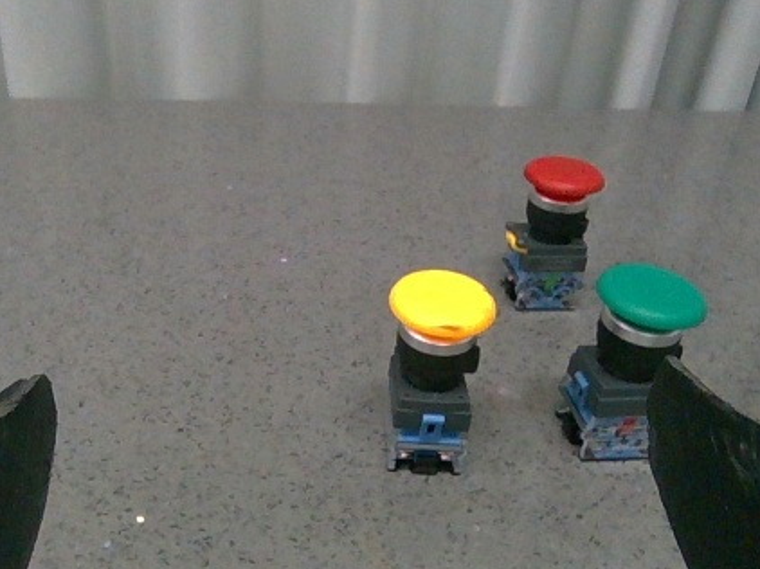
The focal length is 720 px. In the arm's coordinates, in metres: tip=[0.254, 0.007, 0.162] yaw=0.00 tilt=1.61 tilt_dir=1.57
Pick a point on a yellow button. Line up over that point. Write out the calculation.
Yellow button: pixel (436, 368)
Where the gripper would land: below the picture
Gap right in the picture ~ 0.054 m
Gap up in the picture ~ 0.135 m
Picture right, in the arm's axes = (cos(yaw), sin(yaw)) = (cos(0.00), sin(0.00)) = (1.000, 0.000)
Picture up, in the arm's axes = (-sin(yaw), cos(yaw)) = (0.000, 1.000)
Move = gap right * picture right + gap up * picture up = 0.054 * (1.000, 0.000) + 0.135 * (0.000, 1.000) = (0.054, 0.135) m
Goal = tip + move = (0.254, 0.007) + (0.054, 0.135) = (0.308, 0.142) m
Length of the move = sqrt(0.054**2 + 0.135**2) = 0.145 m
Already lined up (within 0.02 m)? 0.145 >= 0.02, so no
